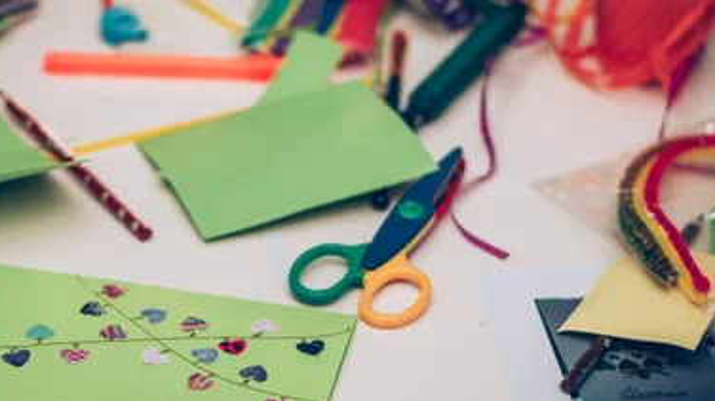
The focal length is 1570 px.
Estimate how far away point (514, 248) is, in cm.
79.5
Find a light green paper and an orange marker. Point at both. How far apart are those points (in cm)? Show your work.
Light green paper: pixel (132, 382), depth ~ 72.7 cm
Orange marker: pixel (162, 65), depth ~ 91.4 cm
Gap in the image plane ~ 16.8 cm
Depth gap = 91.4 - 72.7 = 18.7 cm
Distance = sqrt(gap in the image plane**2 + depth gap**2) = sqrt(16.8**2 + 18.7**2) = 25.1 cm
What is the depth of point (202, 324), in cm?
75.3
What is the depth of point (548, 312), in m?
0.759
